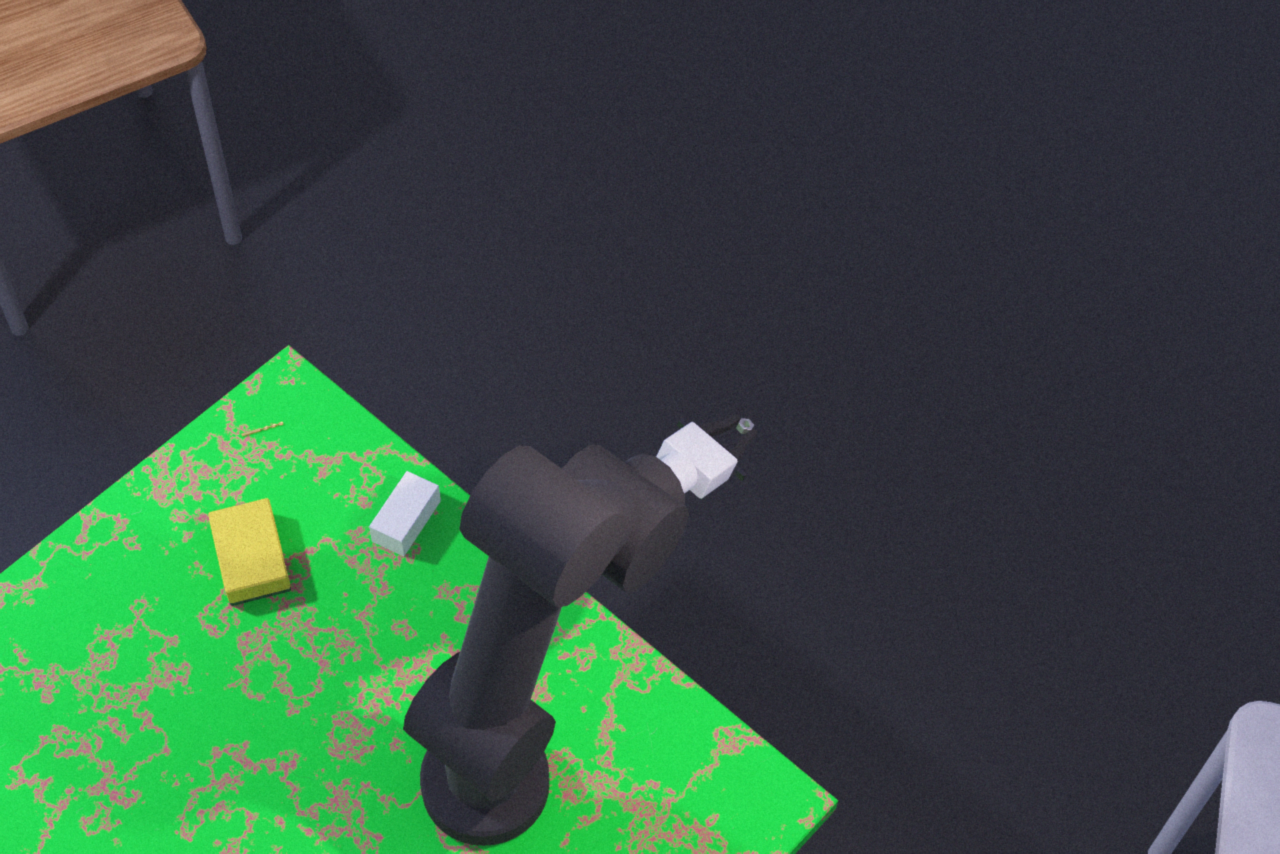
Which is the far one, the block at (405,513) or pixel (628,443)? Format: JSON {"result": "pixel (628,443)"}
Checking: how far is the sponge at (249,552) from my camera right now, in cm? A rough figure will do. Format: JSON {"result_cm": 229}
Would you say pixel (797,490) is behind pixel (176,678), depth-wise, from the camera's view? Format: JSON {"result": true}
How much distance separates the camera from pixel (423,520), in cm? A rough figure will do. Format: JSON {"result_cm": 234}
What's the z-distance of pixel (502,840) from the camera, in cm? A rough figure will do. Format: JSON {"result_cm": 213}
